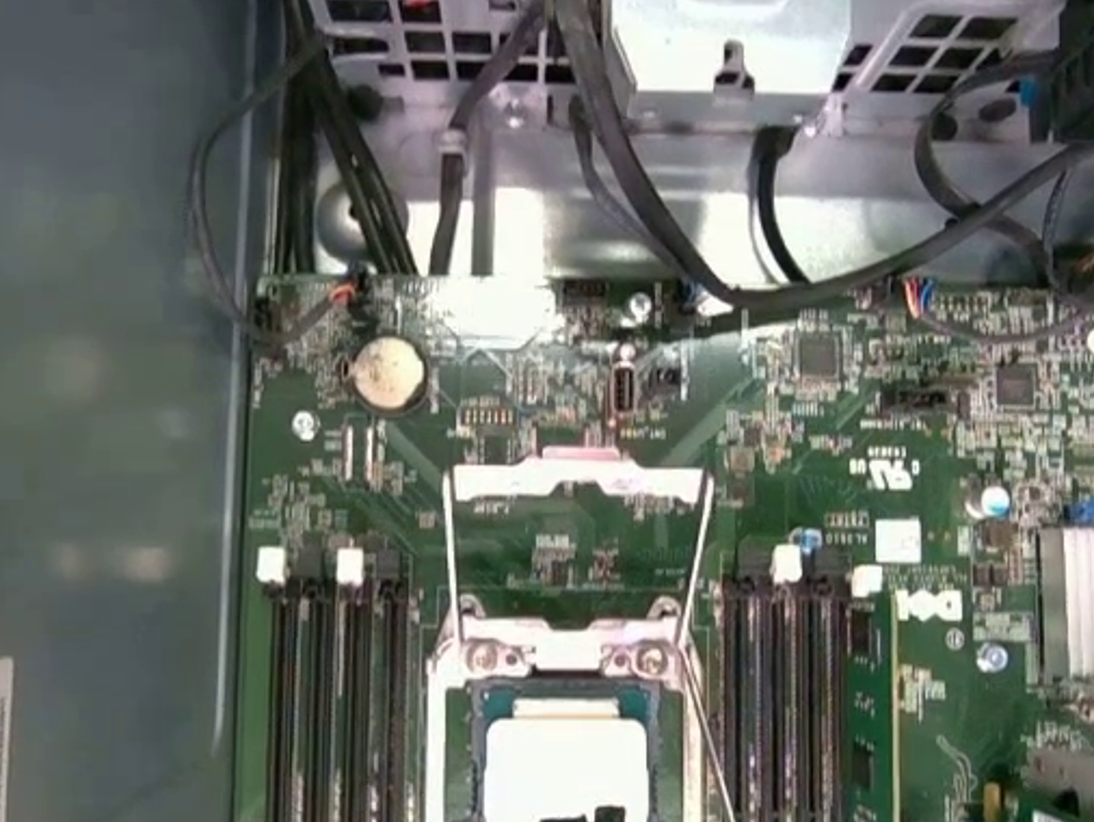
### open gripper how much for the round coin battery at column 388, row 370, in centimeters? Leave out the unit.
2.3

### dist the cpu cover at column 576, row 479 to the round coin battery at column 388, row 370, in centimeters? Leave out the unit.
6.0

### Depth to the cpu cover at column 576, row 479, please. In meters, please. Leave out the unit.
0.242

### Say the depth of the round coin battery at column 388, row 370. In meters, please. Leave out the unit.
0.238

